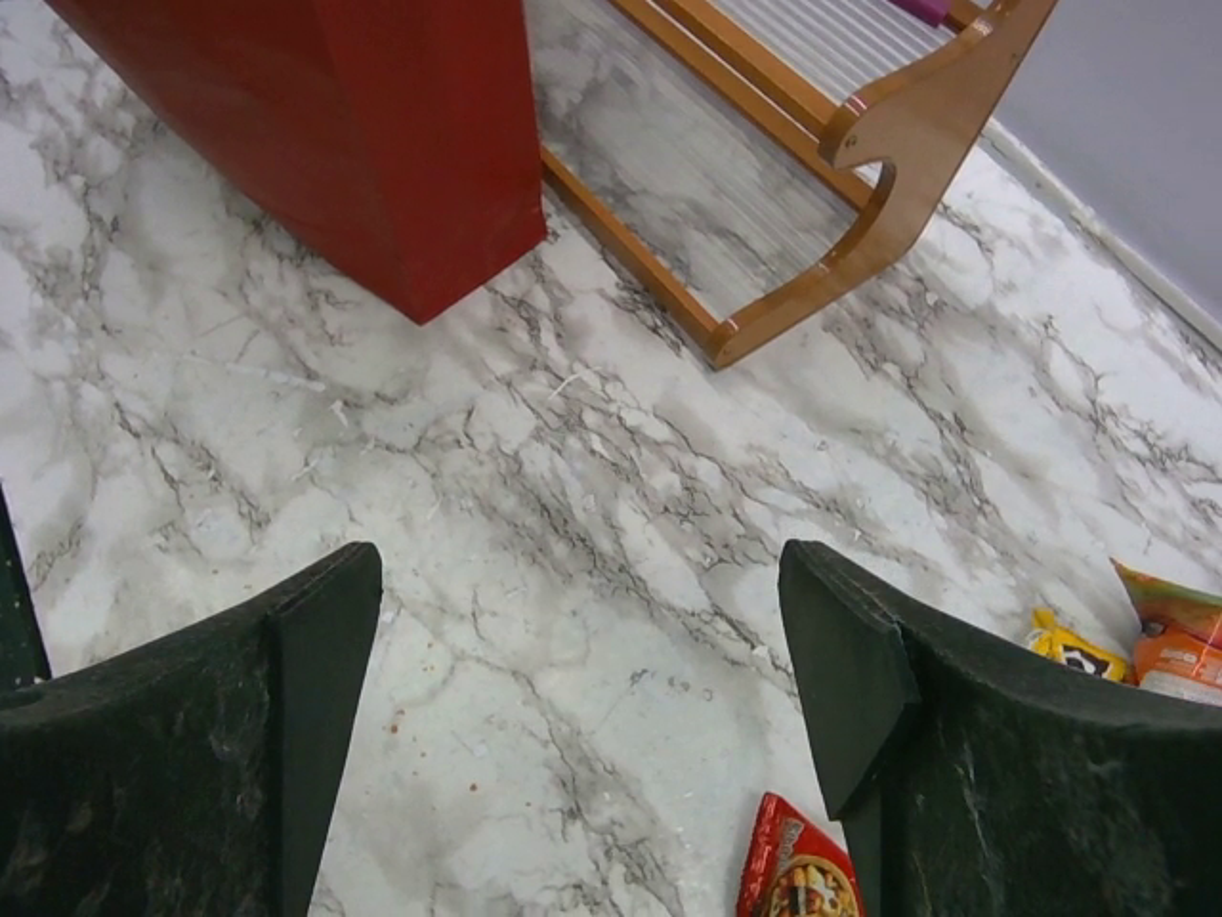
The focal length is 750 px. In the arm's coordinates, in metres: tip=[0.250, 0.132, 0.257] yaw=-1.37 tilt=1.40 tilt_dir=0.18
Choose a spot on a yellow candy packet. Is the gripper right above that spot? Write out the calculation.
Yellow candy packet: at (1054, 640)
Going straight down, the gripper lands at: (556, 749)
Offset right in the picture: about 0.256 m
Offset up in the picture: about 0.048 m
Picture right, in the arm's axes = (cos(yaw), sin(yaw)) = (cos(-1.37), sin(-1.37)) = (0.199, -0.980)
Picture up, in the arm's axes = (-sin(yaw), cos(yaw)) = (0.980, 0.199)
Move = offset right * picture right + offset up * picture up = 0.256 * (0.199, -0.980) + 0.048 * (0.980, 0.199) = (0.098, -0.241) m
Goal = tip + move = (0.250, 0.132) + (0.098, -0.241) = (0.348, -0.109) m
Distance to move = sqrt(0.098^2 + (-0.241)^2) = 0.260 m
Lined up (within 0.02 m)? 0.260 >= 0.02, so no
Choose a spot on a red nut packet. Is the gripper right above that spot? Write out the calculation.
Red nut packet: at (795, 874)
Going straight down, the gripper lands at: (556, 749)
Offset right in the picture: about 0.100 m
Offset up in the picture: about -0.055 m
Picture right, in the arm's axes = (cos(yaw), sin(yaw)) = (cos(-1.37), sin(-1.37)) = (0.199, -0.980)
Picture up, in the arm's axes = (-sin(yaw), cos(yaw)) = (0.980, 0.199)
Move = offset right * picture right + offset up * picture up = 0.100 * (0.199, -0.980) + (-0.055) * (0.980, 0.199) = (-0.034, -0.109) m
Goal = tip + move = (0.250, 0.132) + (-0.034, -0.109) = (0.216, 0.023) m
Distance to move = sqrt((-0.034)^2 + (-0.109)^2) = 0.114 m
Lined up (within 0.02 m)? 0.114 >= 0.02, so no
